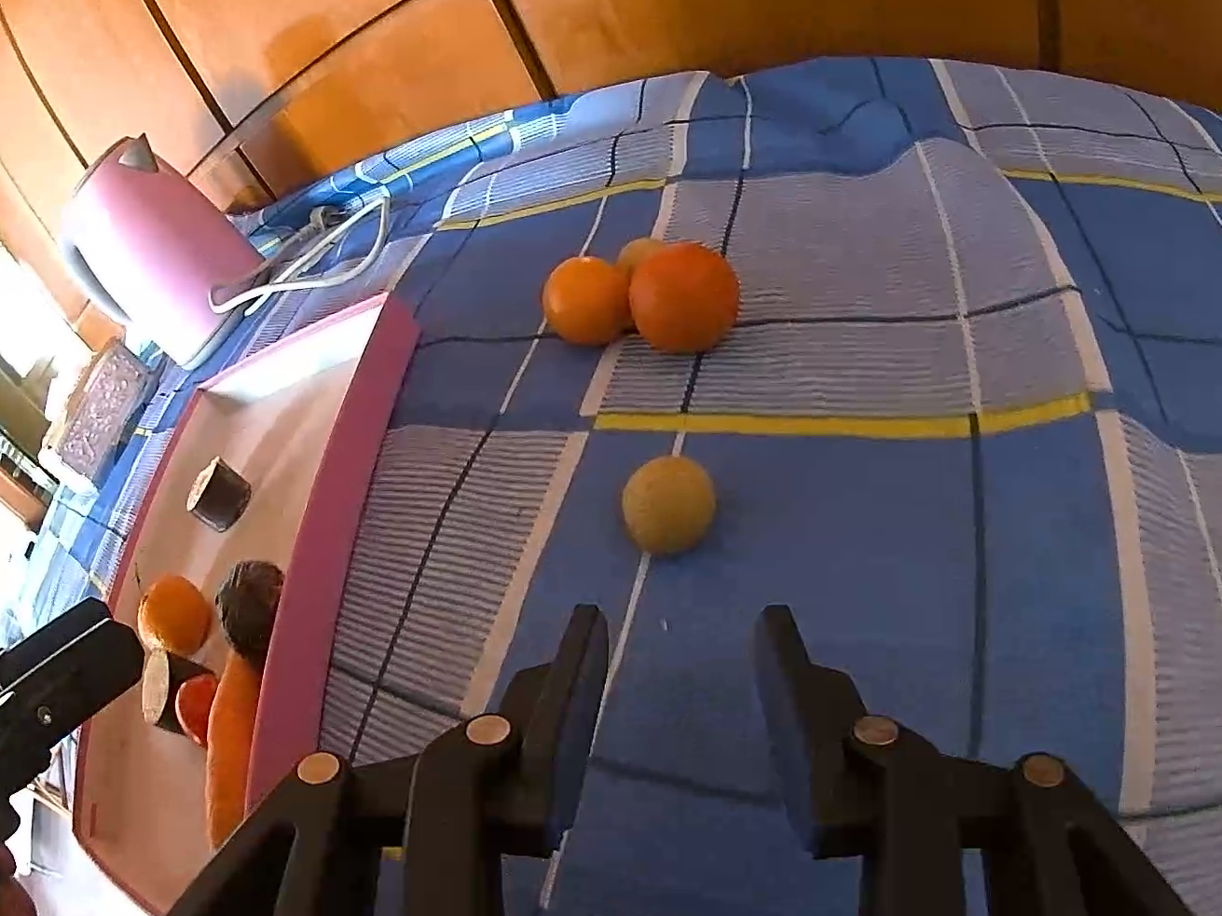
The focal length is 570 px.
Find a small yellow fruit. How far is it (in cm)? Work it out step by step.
Location: (669, 496)
Edge pixels: (657, 457), (681, 552)
Span in pixels = sqrt((681 - 657)**2 + (552 - 457)**2) = 98 px
Physical span ~ 2.7 cm
Depth = focal length * physical span / span in pixels = 570 * 2.7 / 98 = 15.7 cm
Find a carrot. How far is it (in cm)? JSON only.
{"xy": [234, 711], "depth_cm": 13.7}
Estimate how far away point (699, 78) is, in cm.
31.7
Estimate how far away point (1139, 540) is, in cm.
10.9
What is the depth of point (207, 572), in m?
0.217
